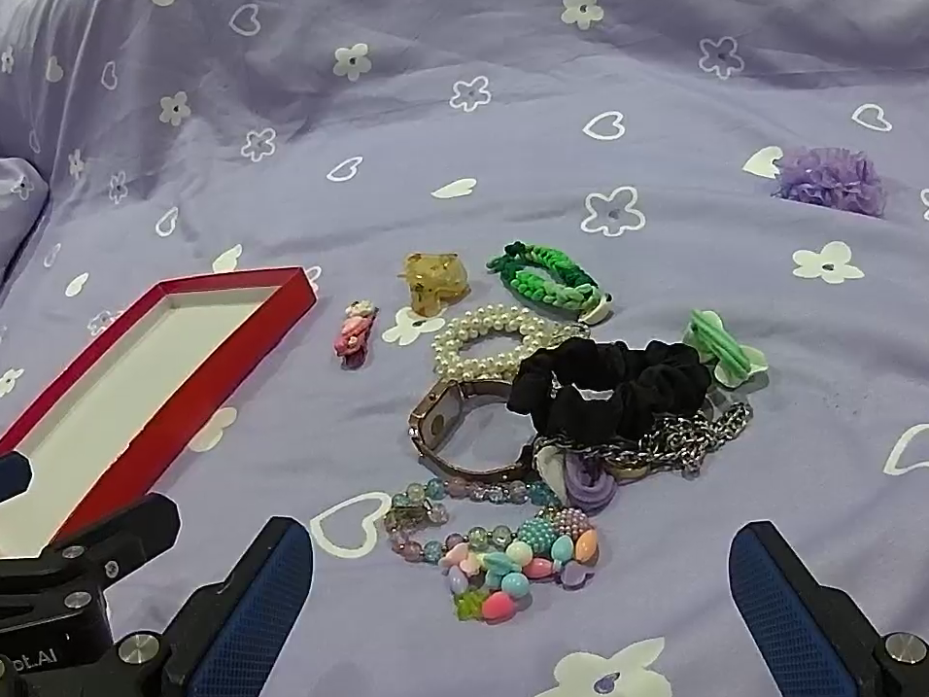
Query: Reading the scene right to left like a line of text, which comes first, the black scrunchie or the purple fabric flower near (841, 179)?
Result: the purple fabric flower
Query: If you scatter-plot the objects' pixel coordinates on matplotlib's default y-up axes without inverting them, which of the black scrunchie or the purple fabric flower near (841, 179) is plotted lower?
Result: the purple fabric flower
Query: Where would you grab the black scrunchie, its right or left side, to pull it out toward the nearest side edge of the image?
Result: right
Query: Would the NumPy slice img[:, img.shape[1] // 2:] include the purple fabric flower near (841, 179)?
Result: yes
Query: If you slide a sheet of paper down over the printed photo from its top edge, which of the black scrunchie or the purple fabric flower near (841, 179) gets hidden first?
Result: the purple fabric flower
